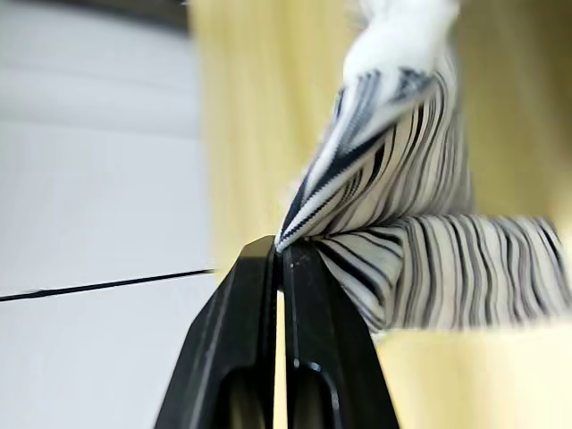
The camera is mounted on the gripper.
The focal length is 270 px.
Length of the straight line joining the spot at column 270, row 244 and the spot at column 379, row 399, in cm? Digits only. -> 5
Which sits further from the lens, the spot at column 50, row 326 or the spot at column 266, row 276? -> spot at column 50, row 326
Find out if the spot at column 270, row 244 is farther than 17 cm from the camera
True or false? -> false
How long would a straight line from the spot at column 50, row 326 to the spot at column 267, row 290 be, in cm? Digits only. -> 109
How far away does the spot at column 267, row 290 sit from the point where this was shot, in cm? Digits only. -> 6
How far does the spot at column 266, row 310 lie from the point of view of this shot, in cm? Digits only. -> 6
